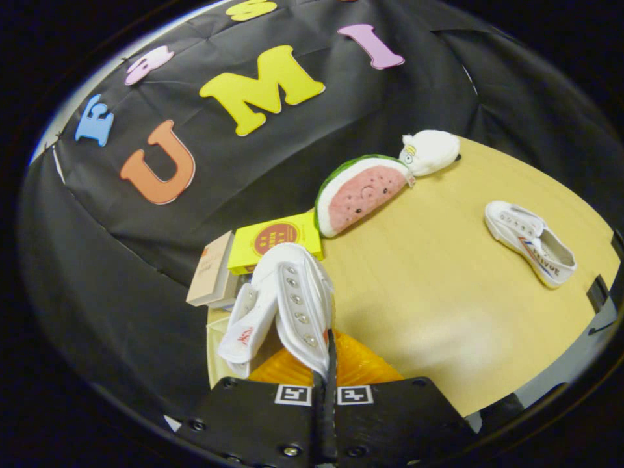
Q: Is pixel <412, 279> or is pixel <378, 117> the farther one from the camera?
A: pixel <378, 117>
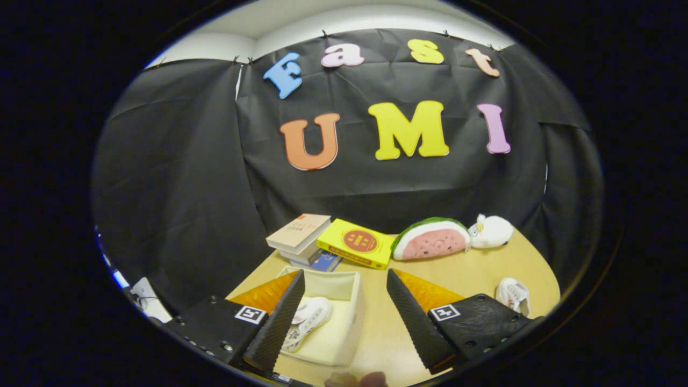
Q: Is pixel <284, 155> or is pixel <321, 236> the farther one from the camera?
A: pixel <284, 155>
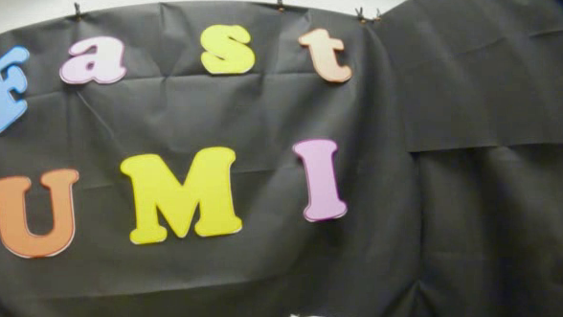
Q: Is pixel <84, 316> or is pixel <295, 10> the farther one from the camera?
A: pixel <295, 10>
